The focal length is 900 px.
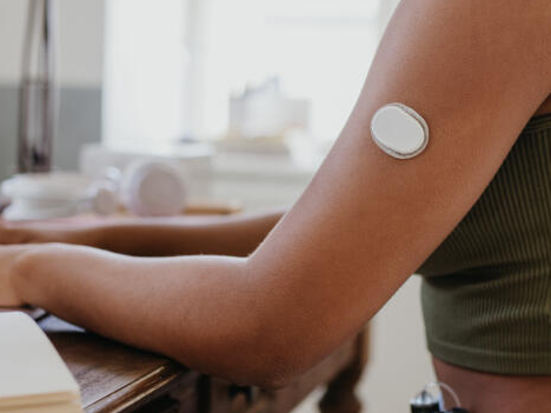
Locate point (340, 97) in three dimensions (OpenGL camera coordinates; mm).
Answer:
(196, 326, -2715)

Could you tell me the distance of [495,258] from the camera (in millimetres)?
696

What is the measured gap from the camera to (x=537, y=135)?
661 millimetres

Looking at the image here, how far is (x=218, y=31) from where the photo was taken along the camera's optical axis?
280 cm

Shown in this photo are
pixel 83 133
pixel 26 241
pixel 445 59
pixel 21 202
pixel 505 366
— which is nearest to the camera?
pixel 445 59

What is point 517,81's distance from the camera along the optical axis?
0.59m

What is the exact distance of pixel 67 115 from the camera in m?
2.62

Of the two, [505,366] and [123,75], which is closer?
[505,366]

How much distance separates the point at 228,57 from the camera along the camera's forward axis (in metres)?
2.79

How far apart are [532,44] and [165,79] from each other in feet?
7.43

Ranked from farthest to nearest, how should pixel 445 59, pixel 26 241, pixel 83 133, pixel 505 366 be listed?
pixel 83 133, pixel 26 241, pixel 505 366, pixel 445 59

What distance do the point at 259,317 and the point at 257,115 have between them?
1.98 meters

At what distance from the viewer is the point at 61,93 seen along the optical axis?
8.57ft

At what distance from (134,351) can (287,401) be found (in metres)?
0.41

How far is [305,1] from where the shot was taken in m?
2.72

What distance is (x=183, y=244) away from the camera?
102 cm

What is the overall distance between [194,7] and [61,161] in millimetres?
615

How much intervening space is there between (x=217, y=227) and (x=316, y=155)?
63.2 inches

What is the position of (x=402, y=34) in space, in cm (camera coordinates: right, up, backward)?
(9, 12, -62)

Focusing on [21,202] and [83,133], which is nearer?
[21,202]

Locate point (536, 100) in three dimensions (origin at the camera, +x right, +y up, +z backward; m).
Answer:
(0.18, 0.07, -0.61)

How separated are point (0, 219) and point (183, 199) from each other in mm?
268
